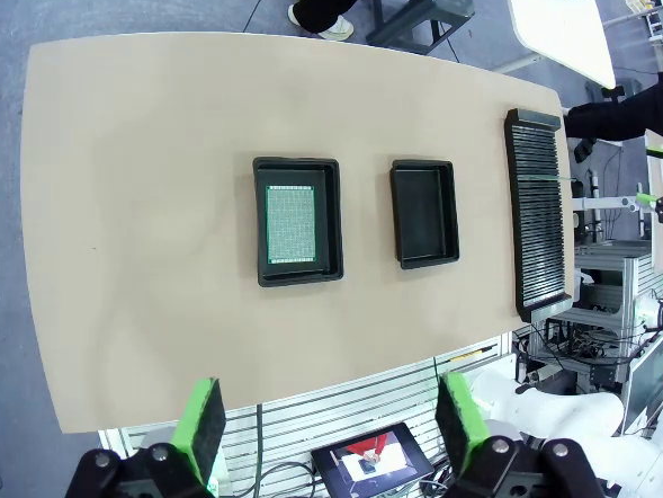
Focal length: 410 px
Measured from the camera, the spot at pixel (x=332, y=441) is 0.83 meters away.
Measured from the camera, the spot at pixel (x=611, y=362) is 1.56 meters away.
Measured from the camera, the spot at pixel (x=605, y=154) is 2.61 meters away.
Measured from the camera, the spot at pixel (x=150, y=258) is 0.54 meters away.
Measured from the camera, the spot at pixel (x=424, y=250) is 0.75 meters away.
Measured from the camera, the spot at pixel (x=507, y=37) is 2.10 meters away.
